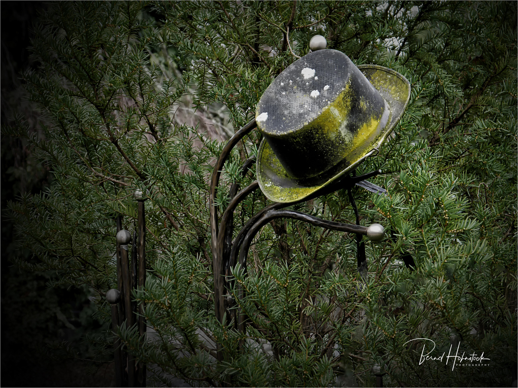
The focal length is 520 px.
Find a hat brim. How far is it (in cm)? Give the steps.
Location: (299, 190)
Opposite edges: (266, 195), (409, 83)
Apparent size = √((409 - 266)² + (195 - 83)²) = 182 px
True size ≈ 31.5 cm
Depth = focal length × true size / apparent size = 520 × 31.5 / 182 = 90.0 cm
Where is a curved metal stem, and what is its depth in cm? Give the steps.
Location: (213, 219)
Opposite edges: (216, 318), (239, 129)
Apparent size = √((239 - 216)² + (318 - 129)²) = 190 px
True size ≈ 34.7 cm
Depth = focal length × true size / apparent size = 520 × 34.7 / 190 = 95.0 cm
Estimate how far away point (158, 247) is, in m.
1.221
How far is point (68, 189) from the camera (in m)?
1.199
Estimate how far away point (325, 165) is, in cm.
81.9
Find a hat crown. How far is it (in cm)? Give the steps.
Location: (320, 114)
Opposite edges: (274, 153), (364, 76)
Apparent size = √((364 - 274)² + (153 - 76)²) = 118 px
True size ≈ 18.8 cm
Depth = focal length × true size / apparent size = 520 × 18.8 / 118 = 82.8 cm
